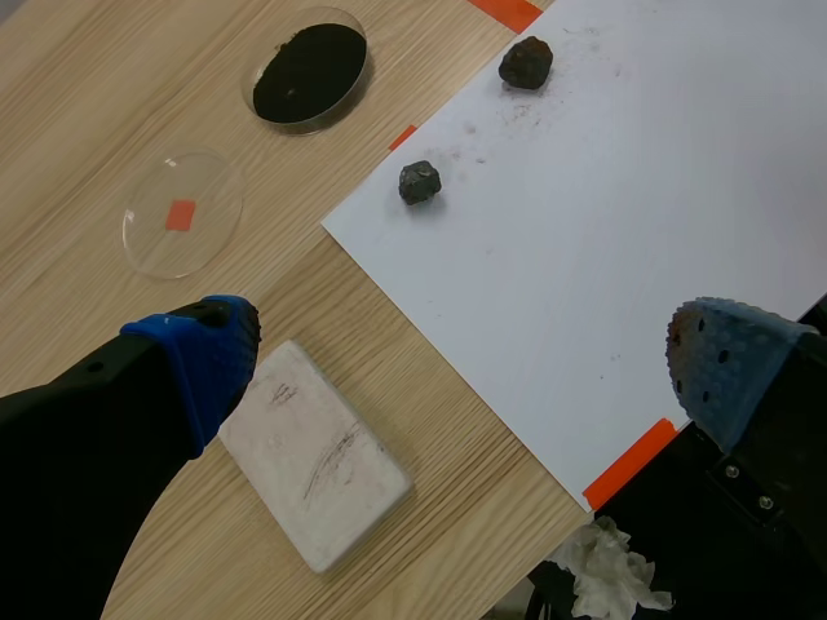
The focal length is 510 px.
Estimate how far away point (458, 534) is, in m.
0.234
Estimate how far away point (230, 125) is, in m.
0.341
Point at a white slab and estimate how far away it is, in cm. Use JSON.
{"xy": [313, 472], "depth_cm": 24.5}
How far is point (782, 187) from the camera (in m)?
0.237
